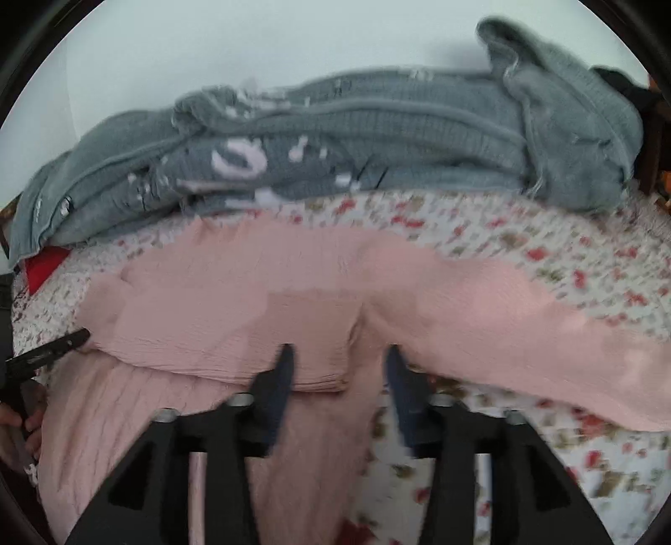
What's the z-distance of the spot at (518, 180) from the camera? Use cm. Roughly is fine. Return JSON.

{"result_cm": 32}

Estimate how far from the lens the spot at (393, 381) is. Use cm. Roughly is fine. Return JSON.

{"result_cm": 10}

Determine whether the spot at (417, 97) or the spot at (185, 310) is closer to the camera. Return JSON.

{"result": "spot at (185, 310)"}

